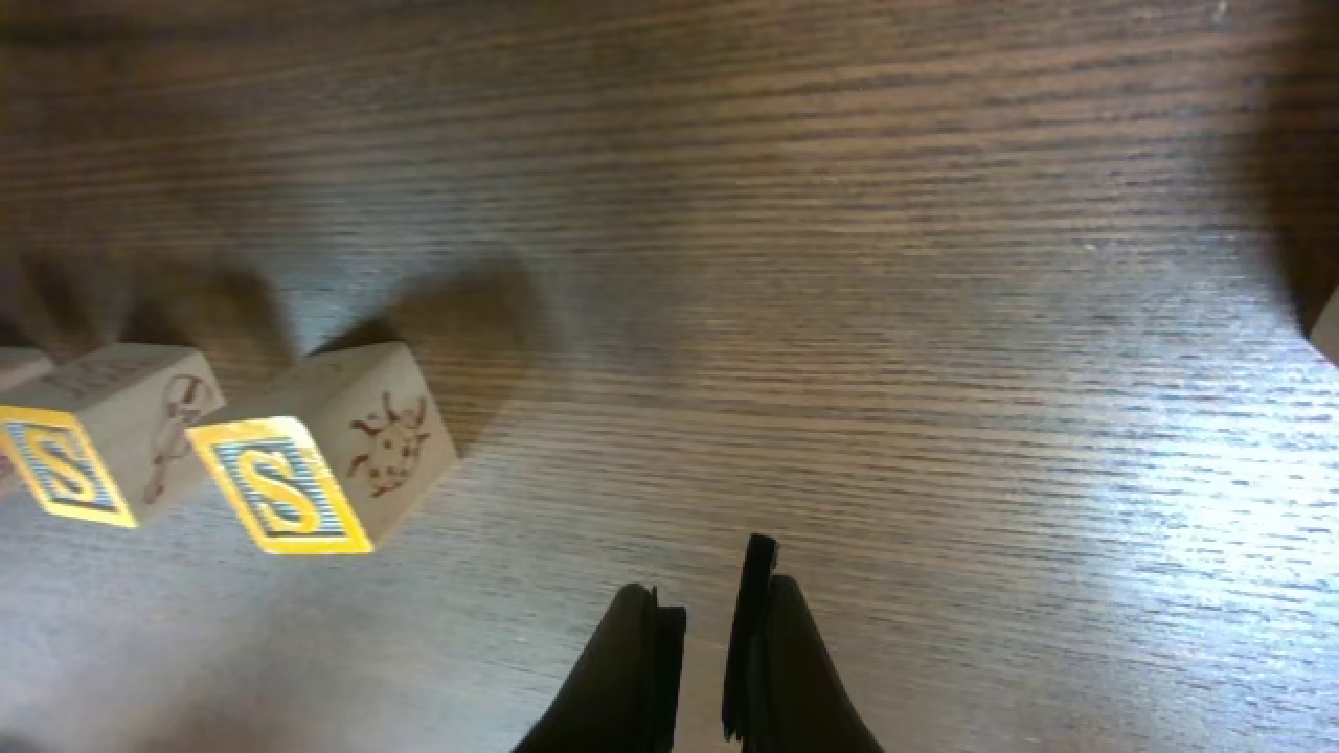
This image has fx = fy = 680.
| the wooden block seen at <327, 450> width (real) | 0.04 meters |
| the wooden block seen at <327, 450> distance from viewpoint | 0.12 meters |
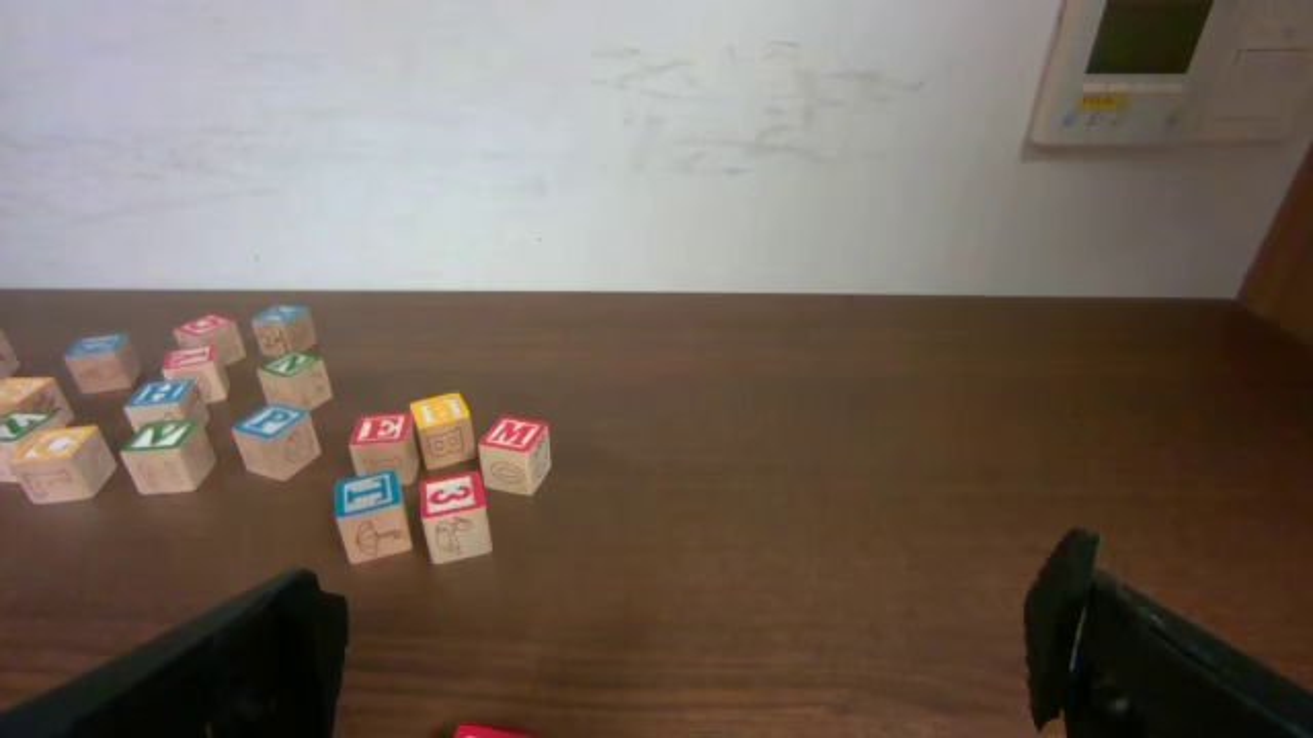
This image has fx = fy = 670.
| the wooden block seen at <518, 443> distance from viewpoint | 0.37 meters |
